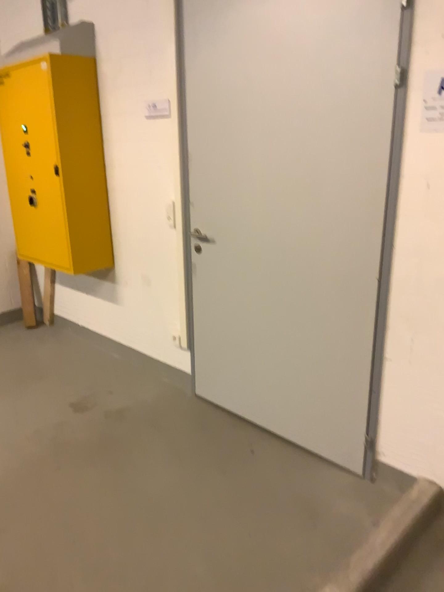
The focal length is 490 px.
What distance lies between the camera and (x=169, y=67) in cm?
257

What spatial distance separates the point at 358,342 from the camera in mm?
2113

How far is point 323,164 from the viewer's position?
80.7 inches

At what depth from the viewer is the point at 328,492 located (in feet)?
7.13

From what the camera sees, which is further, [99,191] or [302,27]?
[99,191]

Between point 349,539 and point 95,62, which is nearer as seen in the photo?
point 349,539

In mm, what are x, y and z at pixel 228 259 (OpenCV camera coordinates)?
(41, -159, 2566)

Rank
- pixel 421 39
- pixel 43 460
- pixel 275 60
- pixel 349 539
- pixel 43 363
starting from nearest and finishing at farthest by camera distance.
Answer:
pixel 421 39
pixel 349 539
pixel 275 60
pixel 43 460
pixel 43 363

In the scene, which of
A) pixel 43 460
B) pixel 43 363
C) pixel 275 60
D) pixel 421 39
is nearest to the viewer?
pixel 421 39

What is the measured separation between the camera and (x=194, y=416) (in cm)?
280

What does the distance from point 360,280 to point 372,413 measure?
1.97 feet

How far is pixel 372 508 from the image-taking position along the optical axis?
208cm

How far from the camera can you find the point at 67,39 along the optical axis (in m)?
2.93

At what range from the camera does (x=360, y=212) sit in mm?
1979

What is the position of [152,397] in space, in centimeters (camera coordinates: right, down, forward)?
(-42, 66, 300)

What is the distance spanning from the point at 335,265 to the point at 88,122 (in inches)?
73.8

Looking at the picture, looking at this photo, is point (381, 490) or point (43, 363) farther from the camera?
point (43, 363)

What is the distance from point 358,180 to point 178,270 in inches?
50.2

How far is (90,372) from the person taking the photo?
3.35m

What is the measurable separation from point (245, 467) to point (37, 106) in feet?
8.08

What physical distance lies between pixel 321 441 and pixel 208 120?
1671 millimetres

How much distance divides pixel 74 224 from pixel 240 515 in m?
2.02

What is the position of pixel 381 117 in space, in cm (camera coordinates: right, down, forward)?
(60, -64, 183)
